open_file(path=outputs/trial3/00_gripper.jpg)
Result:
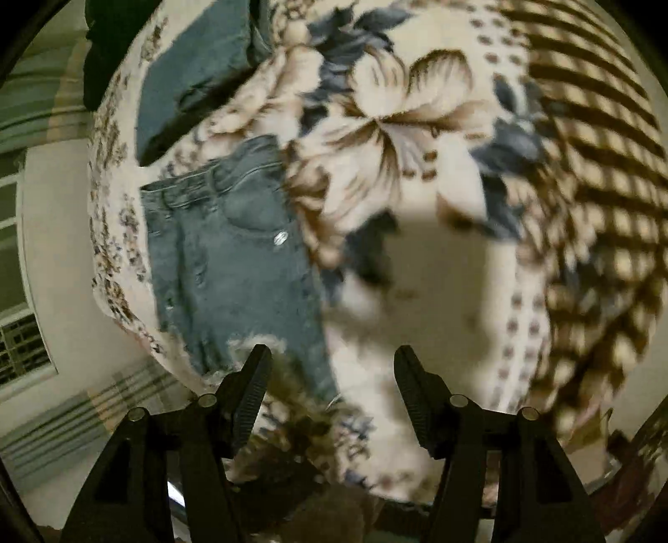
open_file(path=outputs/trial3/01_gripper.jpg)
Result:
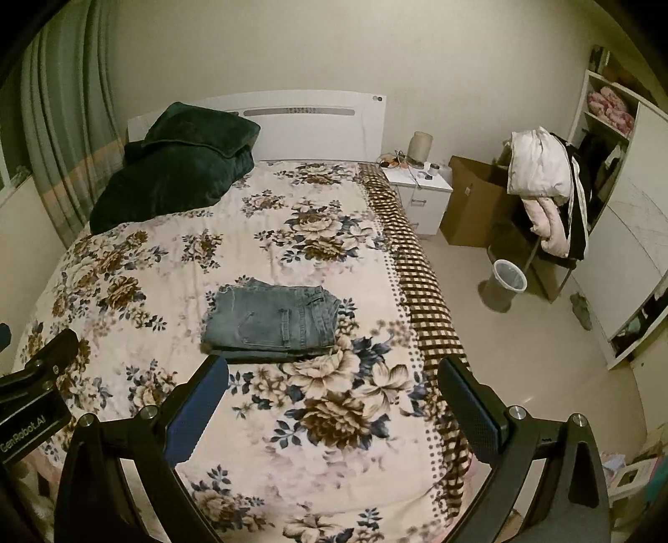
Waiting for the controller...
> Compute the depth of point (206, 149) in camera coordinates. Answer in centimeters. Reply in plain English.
Estimated at 107.6 cm.
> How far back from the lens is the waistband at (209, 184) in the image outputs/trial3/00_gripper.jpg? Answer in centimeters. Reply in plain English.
Roughly 21.1 cm.
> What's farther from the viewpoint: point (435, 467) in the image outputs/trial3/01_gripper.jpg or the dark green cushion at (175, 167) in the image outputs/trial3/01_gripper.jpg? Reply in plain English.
The more distant is the dark green cushion at (175, 167) in the image outputs/trial3/01_gripper.jpg.
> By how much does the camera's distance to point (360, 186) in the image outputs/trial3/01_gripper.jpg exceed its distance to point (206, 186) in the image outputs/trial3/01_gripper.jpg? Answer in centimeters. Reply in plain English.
About 23.6 cm further away.
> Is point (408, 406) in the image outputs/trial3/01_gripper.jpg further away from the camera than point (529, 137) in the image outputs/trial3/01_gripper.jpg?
nope
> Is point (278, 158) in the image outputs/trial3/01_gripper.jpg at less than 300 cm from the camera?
yep
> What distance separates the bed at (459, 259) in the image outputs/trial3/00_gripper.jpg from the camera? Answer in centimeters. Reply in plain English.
About 13.4 cm from the camera.
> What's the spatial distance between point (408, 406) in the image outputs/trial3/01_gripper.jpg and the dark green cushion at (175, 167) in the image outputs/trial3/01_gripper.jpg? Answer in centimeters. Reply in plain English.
My estimate is 134.3 cm.
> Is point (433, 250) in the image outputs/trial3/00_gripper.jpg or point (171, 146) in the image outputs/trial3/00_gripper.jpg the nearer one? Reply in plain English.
Point (433, 250) in the image outputs/trial3/00_gripper.jpg, it seems.
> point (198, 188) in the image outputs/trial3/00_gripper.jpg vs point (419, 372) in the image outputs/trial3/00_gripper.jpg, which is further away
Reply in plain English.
Point (198, 188) in the image outputs/trial3/00_gripper.jpg is deeper.
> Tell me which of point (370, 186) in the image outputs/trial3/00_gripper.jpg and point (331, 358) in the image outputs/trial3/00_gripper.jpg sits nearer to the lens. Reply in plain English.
Point (370, 186) in the image outputs/trial3/00_gripper.jpg is in front.
